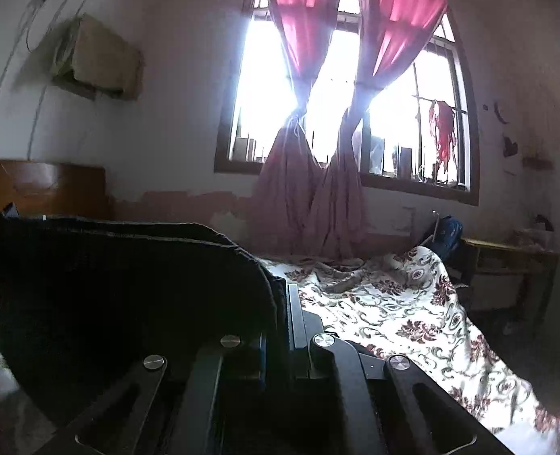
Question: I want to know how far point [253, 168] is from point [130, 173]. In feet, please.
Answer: ~3.0 feet

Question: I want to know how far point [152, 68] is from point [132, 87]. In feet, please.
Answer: ~0.7 feet

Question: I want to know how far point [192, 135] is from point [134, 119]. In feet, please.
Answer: ~1.8 feet

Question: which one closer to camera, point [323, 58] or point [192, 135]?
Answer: Point [323, 58] is nearer.

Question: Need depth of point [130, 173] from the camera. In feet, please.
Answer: The depth is 4.9 feet.

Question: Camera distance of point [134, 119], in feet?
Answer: The depth is 4.8 feet.

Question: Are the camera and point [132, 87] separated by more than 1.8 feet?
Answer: Yes

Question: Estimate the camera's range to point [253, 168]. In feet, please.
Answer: 4.8 feet.

